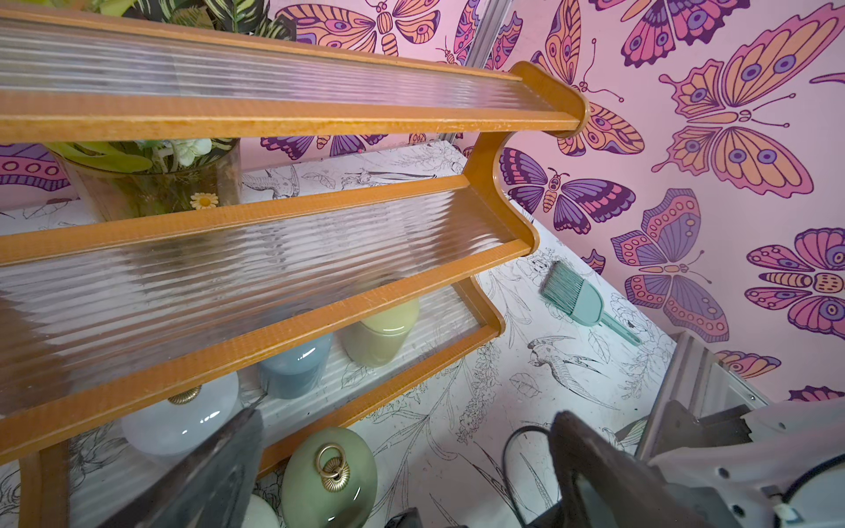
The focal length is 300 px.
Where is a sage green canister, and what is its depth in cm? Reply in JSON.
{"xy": [330, 482], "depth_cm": 22.5}
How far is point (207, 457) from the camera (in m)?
0.070
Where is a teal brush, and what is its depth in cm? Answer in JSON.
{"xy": [567, 290], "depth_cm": 57.0}
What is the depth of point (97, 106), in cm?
10.8
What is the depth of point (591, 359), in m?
0.490
